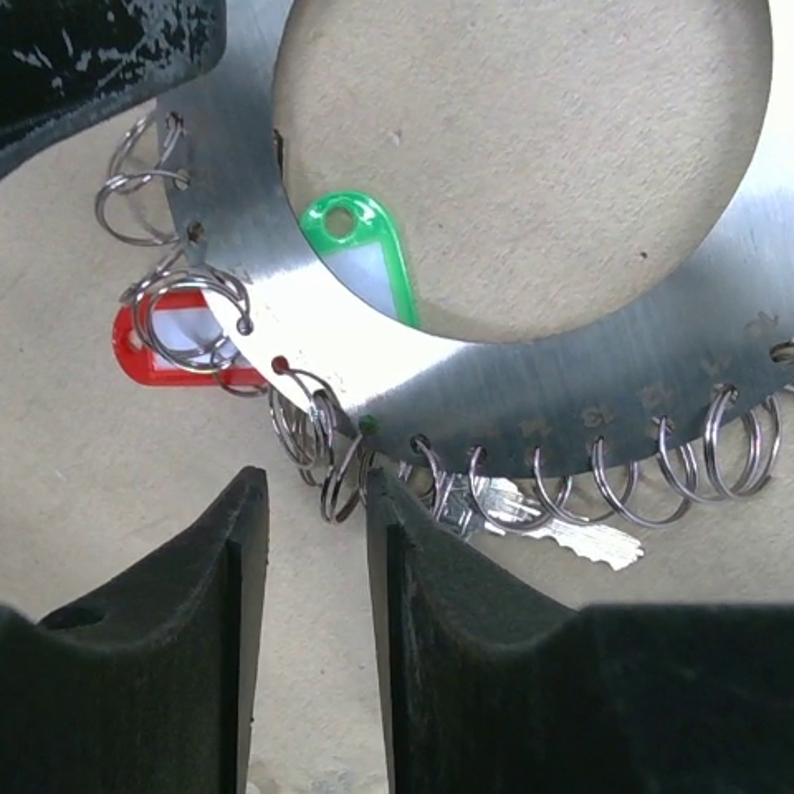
Roughly how far is the red tag at (181, 313) from the green key tag at (348, 224) in the actual scene (mm)?

46 millimeters.

Determine the physical width of the green key tag at (348, 224). (Unit: mm)

14 millimeters.

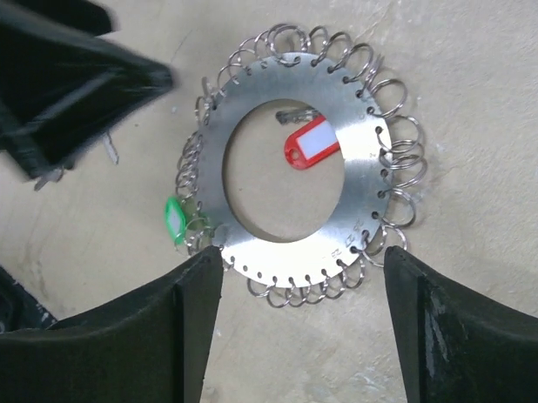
Roughly how far is the red-tagged key at (312, 144) from the green tag at (173, 211) in the actual scene (mm)?

116 millimeters.

Determine the physical width of the red-tagged key at (312, 144). (Unit: mm)

22 millimeters.

